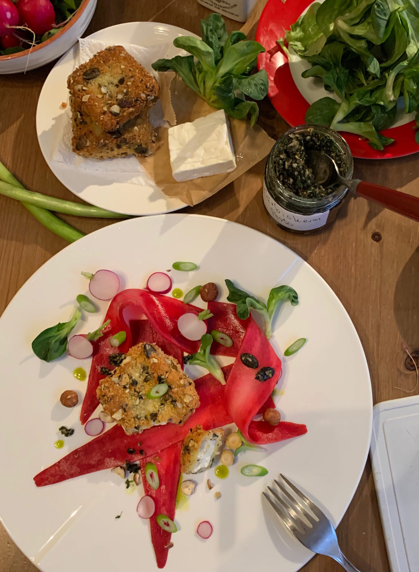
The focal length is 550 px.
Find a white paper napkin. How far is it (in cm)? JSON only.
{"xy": [154, 115], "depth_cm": 47.0}
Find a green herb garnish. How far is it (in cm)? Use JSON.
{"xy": [220, 68], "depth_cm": 43.3}
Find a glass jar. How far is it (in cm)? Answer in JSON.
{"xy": [302, 206], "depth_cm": 40.2}
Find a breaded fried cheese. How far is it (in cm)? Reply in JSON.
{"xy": [143, 390], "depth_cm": 42.6}
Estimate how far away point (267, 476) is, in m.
0.426
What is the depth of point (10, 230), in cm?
48.2
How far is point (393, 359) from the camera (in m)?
0.452
